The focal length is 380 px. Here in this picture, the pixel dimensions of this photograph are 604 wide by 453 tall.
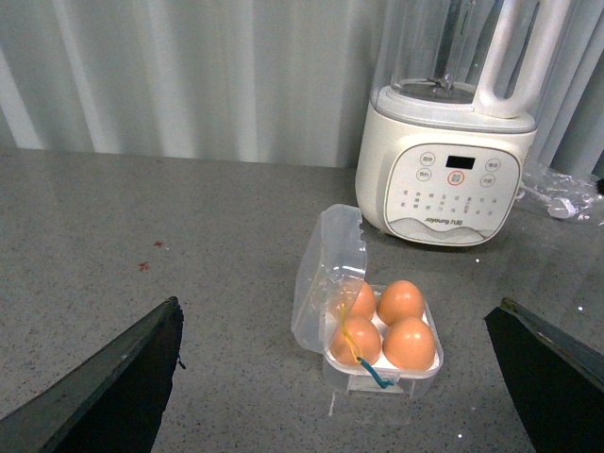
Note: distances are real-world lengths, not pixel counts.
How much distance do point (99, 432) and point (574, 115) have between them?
0.84 m

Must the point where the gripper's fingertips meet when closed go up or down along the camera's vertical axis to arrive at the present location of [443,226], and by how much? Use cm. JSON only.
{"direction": "up", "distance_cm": 2.8}

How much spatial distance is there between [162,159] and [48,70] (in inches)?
9.59

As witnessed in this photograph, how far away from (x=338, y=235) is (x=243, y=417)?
6.58 inches

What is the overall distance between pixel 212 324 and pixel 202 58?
0.48 meters

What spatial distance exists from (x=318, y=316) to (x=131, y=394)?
0.685 ft

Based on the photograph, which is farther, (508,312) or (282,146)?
(282,146)

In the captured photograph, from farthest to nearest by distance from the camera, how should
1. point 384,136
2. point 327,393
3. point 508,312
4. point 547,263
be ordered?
point 547,263
point 384,136
point 327,393
point 508,312

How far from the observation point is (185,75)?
66.1cm

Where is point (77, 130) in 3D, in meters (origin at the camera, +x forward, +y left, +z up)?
(0.732, 0.438, 0.199)

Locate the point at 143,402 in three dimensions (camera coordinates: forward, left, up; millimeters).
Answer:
(79, 33, -36)

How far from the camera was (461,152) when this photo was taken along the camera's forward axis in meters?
0.42

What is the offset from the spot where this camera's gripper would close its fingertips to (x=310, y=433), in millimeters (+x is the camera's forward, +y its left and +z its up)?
(188, 2, -134)

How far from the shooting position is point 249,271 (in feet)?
1.49

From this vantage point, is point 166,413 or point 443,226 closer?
point 166,413

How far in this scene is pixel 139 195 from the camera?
61.3 cm

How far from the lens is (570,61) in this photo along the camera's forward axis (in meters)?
0.60

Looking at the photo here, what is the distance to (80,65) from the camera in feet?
2.17

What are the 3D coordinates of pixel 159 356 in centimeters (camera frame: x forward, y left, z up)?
(8.5, 3.2, -2.8)

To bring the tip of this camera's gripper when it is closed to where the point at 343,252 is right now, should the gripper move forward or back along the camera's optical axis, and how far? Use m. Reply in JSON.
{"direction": "forward", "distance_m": 0.143}

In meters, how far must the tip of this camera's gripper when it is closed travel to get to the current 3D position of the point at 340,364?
0.23

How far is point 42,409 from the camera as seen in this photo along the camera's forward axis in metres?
0.06

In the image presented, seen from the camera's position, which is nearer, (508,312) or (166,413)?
(508,312)

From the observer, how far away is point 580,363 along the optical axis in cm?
7.2

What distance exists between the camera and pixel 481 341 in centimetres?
38.0

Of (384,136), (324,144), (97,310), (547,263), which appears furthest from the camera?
(324,144)

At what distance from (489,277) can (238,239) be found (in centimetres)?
32.7
